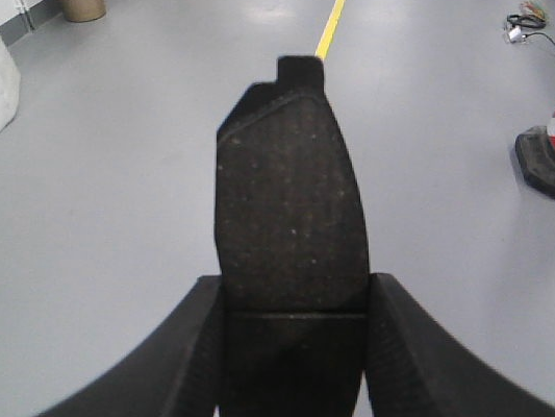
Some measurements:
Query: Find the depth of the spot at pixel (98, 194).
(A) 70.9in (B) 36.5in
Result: A
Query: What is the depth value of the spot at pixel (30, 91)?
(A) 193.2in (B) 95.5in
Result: B
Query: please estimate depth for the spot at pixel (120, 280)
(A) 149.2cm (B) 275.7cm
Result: A
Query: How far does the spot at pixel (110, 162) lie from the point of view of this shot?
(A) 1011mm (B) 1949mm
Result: B
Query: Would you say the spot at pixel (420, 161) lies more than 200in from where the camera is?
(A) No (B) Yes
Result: A
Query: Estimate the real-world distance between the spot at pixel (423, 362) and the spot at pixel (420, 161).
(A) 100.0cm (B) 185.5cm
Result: B
